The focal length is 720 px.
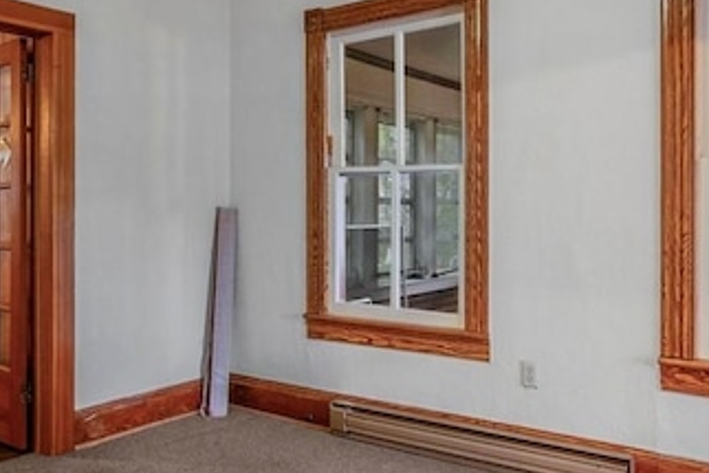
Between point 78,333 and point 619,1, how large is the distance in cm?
311

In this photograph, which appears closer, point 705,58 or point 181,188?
point 705,58

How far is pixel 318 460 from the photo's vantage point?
3605 millimetres

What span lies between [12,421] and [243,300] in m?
1.44

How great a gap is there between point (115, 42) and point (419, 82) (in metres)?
1.68

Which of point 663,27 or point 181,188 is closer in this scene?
point 663,27

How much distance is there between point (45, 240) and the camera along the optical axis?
3668mm

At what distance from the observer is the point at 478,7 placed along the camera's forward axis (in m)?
3.52

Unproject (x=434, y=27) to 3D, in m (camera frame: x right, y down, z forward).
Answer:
(0.43, -1.12, 3.84)

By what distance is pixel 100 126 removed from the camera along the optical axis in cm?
388

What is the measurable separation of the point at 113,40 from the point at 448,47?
5.98 feet

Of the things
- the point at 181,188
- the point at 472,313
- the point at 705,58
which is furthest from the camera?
the point at 181,188

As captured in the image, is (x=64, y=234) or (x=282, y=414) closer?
(x=64, y=234)

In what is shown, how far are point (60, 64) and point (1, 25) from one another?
31 centimetres

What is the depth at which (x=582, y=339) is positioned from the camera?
3283mm

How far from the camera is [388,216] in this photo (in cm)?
410

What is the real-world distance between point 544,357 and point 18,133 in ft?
9.44

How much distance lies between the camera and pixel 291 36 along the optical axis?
4.32 m

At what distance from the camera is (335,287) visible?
4242 millimetres

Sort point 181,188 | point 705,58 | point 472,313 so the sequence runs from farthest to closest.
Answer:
1. point 181,188
2. point 472,313
3. point 705,58

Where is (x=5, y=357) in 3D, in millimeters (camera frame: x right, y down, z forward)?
(-1878, 650, 3918)

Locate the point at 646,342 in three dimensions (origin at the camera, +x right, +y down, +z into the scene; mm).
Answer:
(1268, 458, 3113)

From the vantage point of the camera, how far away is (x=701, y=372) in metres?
2.96
